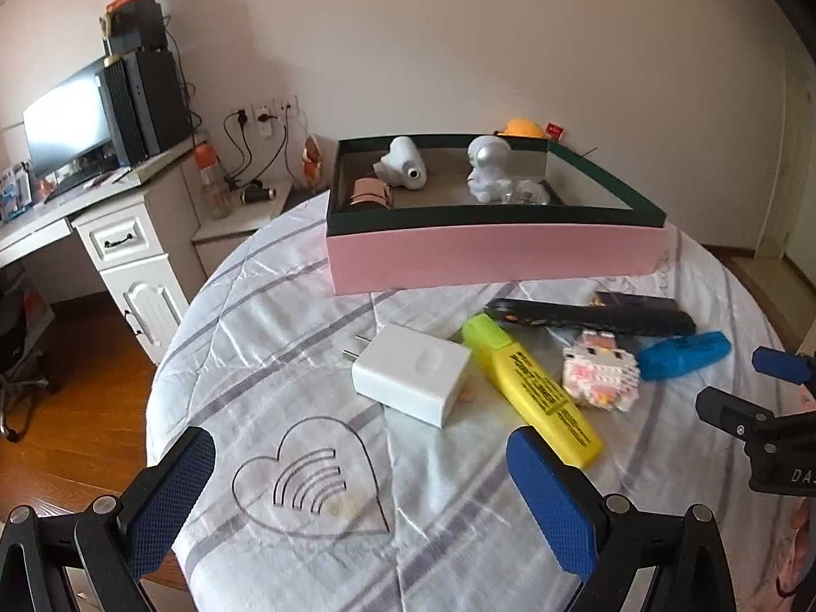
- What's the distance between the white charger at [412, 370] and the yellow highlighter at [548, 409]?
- Around 6.7 centimeters
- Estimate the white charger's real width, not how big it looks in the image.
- Around 4.9 centimeters
